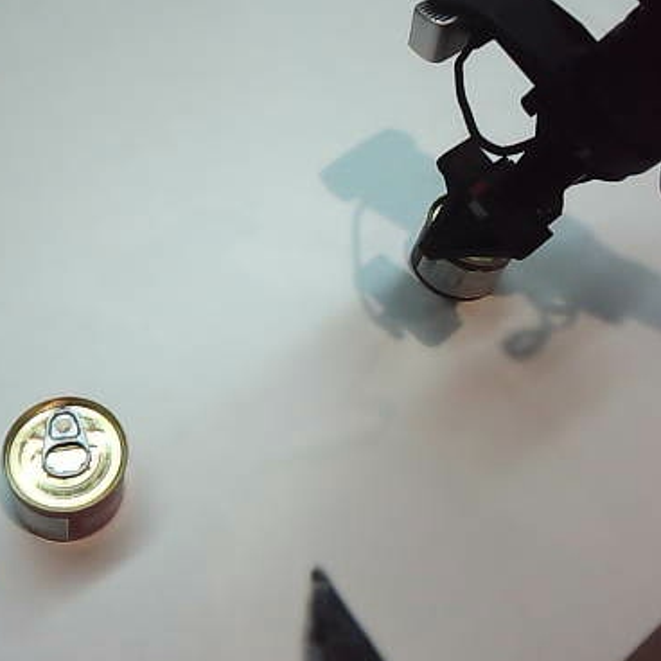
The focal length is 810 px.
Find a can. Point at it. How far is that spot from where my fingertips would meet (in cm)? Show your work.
Where the fingertips would meet: at (142, 602), depth ≈ 9.5 cm
Can: at (65, 448), depth ≈ 35.8 cm
Ahead = object depth - fingertip depth = 35.8 - 9.5 = 26.3 cm
Right of the fingertips ≈ -5.9 cm
Down from the fingertips ≈ 3.8 cm
Total distance = √(ahead² + right² + down²) = √(26.3² + (-5.9)² + 3.8²) = 27.2 cm
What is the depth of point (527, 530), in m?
0.40
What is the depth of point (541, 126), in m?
0.39
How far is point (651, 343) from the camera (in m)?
0.48
